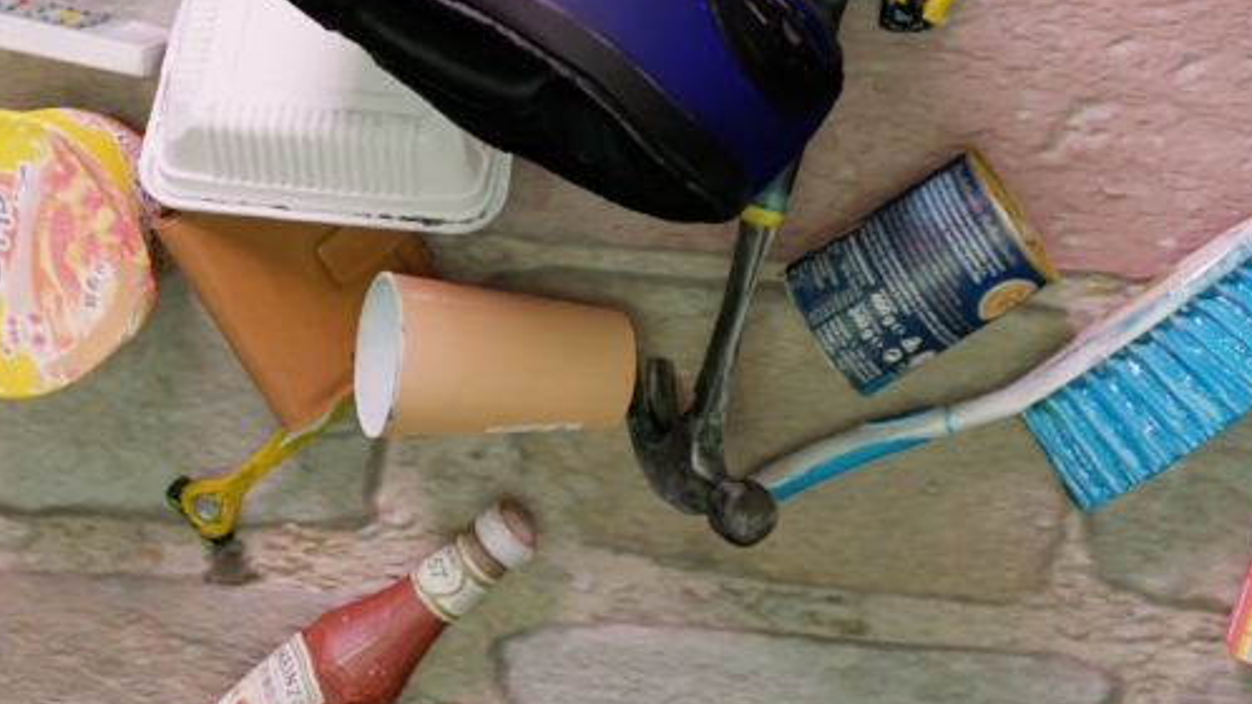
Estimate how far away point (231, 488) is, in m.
1.16
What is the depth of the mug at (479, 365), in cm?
110.9
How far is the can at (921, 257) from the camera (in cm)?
109.4
